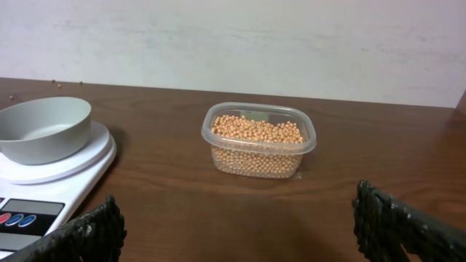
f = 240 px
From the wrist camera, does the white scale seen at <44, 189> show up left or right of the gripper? left
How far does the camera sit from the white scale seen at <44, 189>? 28.3 cm
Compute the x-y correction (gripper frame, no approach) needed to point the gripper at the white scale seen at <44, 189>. left by 22.6 cm; down by 11.3 cm
